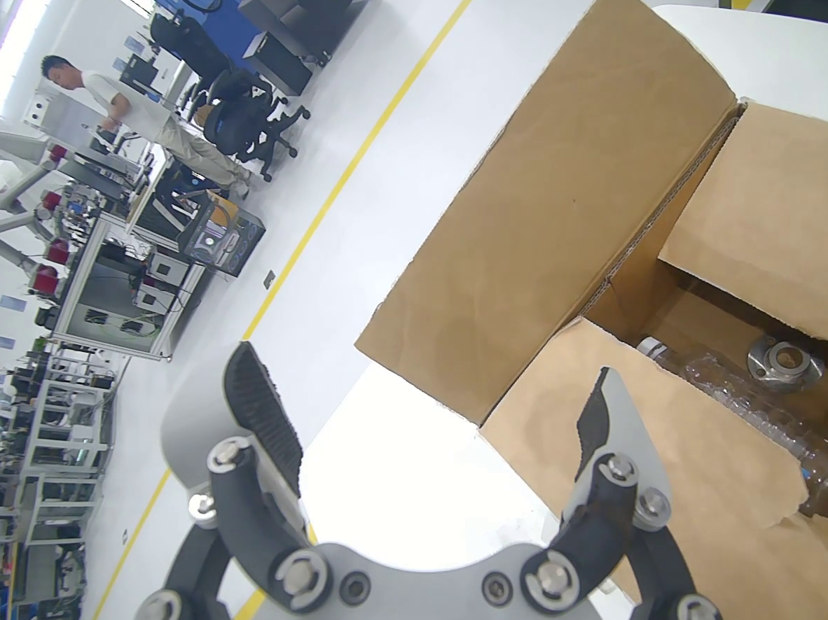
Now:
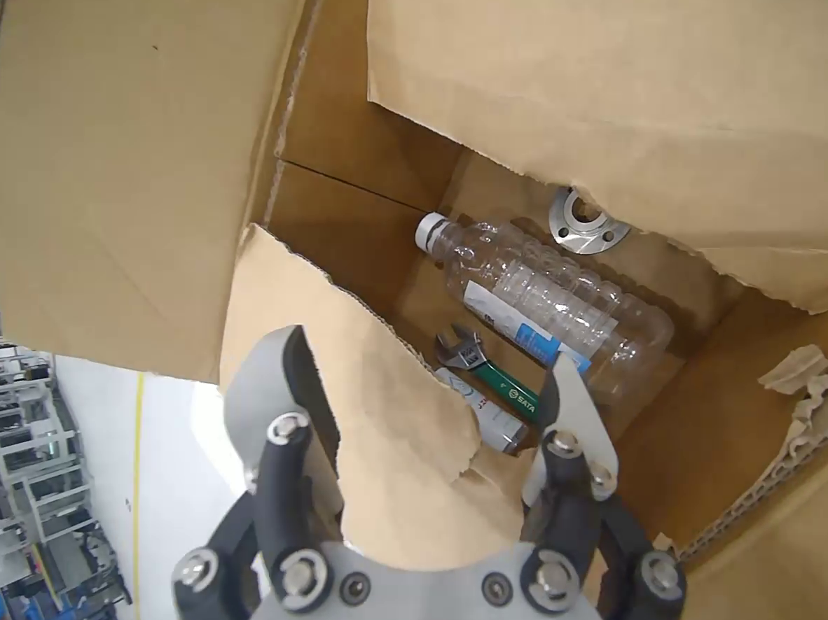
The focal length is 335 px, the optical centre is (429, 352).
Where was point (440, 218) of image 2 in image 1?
[658, 342]
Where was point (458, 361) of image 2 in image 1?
hidden
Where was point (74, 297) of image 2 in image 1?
[420, 331]
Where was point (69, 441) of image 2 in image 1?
[98, 453]
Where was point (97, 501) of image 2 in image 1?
[95, 522]
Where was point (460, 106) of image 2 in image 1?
[749, 278]
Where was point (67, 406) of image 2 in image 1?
[113, 421]
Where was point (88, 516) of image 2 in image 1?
[78, 535]
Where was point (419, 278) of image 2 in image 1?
hidden
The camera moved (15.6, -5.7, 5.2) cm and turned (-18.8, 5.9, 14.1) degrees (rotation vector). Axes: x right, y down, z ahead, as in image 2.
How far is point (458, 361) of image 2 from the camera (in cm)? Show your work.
Match in image 1: hidden, so can't triangulate
Estimated depth ≈ 27.7 cm
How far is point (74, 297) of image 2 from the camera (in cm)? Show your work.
Match in image 1: (420, 331)
Lens distortion: too large to triangulate
Estimated depth ≈ 17.4 cm
